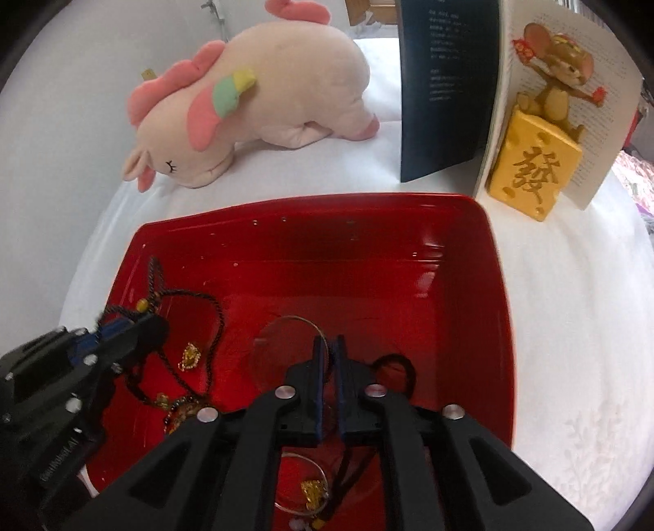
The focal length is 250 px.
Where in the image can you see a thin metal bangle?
(282,327)

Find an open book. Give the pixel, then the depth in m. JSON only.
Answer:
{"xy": [446, 82], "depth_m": 0.122}

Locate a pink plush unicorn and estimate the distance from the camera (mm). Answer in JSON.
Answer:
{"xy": [254, 102], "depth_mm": 184}

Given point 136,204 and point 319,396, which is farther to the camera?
point 136,204

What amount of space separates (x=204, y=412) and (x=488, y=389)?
11.1 cm

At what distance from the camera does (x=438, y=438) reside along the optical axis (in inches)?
2.42

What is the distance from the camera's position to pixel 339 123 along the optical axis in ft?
0.754

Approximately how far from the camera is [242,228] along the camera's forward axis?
0.162m

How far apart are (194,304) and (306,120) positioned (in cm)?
21.4

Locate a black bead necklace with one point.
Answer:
(193, 293)

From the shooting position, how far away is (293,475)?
12.4 cm

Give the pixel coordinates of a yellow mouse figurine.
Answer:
[536, 176]

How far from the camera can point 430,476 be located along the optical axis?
0.142 ft

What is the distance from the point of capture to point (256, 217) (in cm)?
15.1

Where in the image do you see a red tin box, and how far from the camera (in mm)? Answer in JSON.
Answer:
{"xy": [319, 210], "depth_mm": 138}

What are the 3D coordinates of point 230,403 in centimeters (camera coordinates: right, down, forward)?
(-6.9, 8.9, 15.5)

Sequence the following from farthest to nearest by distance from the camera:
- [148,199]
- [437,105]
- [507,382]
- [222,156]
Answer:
[148,199], [222,156], [437,105], [507,382]

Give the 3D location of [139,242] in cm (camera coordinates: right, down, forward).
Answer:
(-15.6, -3.1, 16.7)

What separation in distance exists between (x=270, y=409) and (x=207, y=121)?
0.222 m

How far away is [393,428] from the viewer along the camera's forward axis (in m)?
0.061

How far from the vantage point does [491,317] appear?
9.1cm

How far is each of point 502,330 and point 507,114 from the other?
163 millimetres
